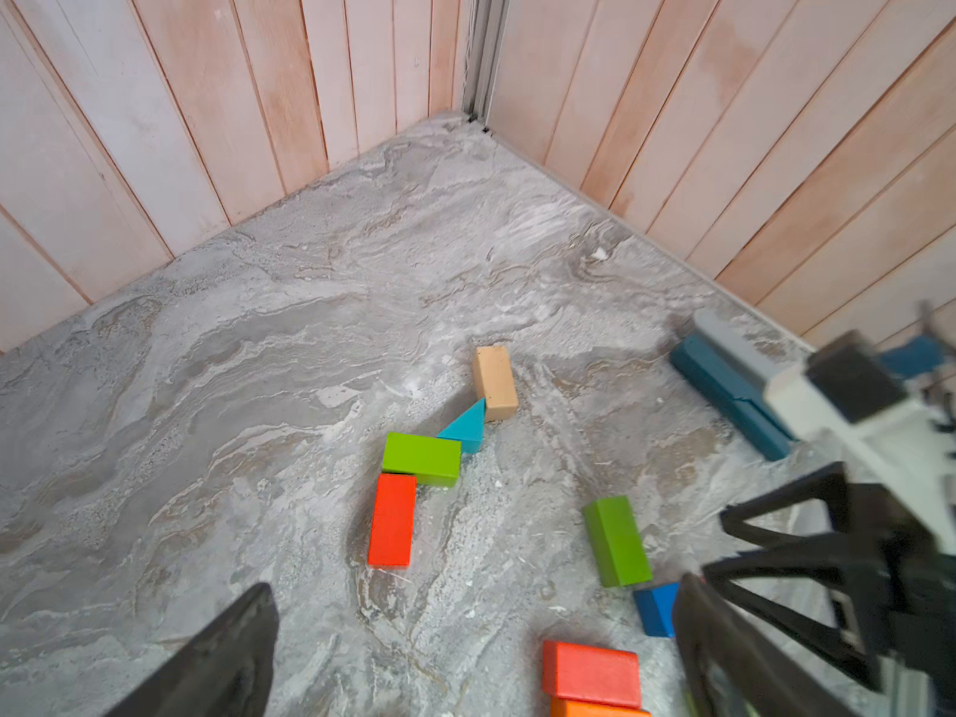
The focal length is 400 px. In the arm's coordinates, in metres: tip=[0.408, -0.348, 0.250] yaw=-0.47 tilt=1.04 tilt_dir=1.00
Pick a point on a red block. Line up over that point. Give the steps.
Red block: at (391, 536)
Going straight down, the gripper lands at: (421, 624)
Error right in the picture ≈ -0.026 m
Error up in the picture ≈ 0.049 m
Picture right, in the arm's axes = (cos(yaw), sin(yaw)) = (cos(-0.47), sin(-0.47)) = (0.892, -0.453)
Picture up, in the arm's axes = (-sin(yaw), cos(yaw)) = (0.453, 0.892)
Move = error right * picture right + error up * picture up = -0.026 * (0.892, -0.453) + 0.049 * (0.453, 0.892) = (-0.001, 0.055) m
Target = tip + move = (0.408, -0.348) + (-0.001, 0.055) = (0.407, -0.293) m
Distance to move = sqrt((-0.001)^2 + 0.055^2) = 0.055 m
Lined up before moving (within 0.02 m)? 0.055 >= 0.02, so no
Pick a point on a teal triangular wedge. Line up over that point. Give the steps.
Teal triangular wedge: at (466, 429)
Going straight down, the gripper lands at: (421, 624)
Error right in the picture ≈ 0.027 m
Error up in the picture ≈ 0.129 m
Picture right, in the arm's axes = (cos(yaw), sin(yaw)) = (cos(-0.47), sin(-0.47)) = (0.892, -0.453)
Picture up, in the arm's axes = (-sin(yaw), cos(yaw)) = (0.453, 0.892)
Move = error right * picture right + error up * picture up = 0.027 * (0.892, -0.453) + 0.129 * (0.453, 0.892) = (0.083, 0.103) m
Target = tip + move = (0.408, -0.348) + (0.083, 0.103) = (0.491, -0.245) m
Distance to move = sqrt(0.083^2 + 0.103^2) = 0.132 m
Lined up before moving (within 0.02 m)? 0.132 >= 0.02, so no
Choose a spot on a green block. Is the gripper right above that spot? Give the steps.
Green block: at (622, 561)
Going straight down, the gripper lands at: (421, 624)
Error right in the picture ≈ 0.151 m
Error up in the picture ≈ 0.039 m
Picture right, in the arm's axes = (cos(yaw), sin(yaw)) = (cos(-0.47), sin(-0.47)) = (0.892, -0.453)
Picture up, in the arm's axes = (-sin(yaw), cos(yaw)) = (0.453, 0.892)
Move = error right * picture right + error up * picture up = 0.151 * (0.892, -0.453) + 0.039 * (0.453, 0.892) = (0.152, -0.034) m
Target = tip + move = (0.408, -0.348) + (0.152, -0.034) = (0.560, -0.382) m
Distance to move = sqrt(0.152^2 + (-0.034)^2) = 0.156 m
Lined up (within 0.02 m)? 0.156 >= 0.02, so no
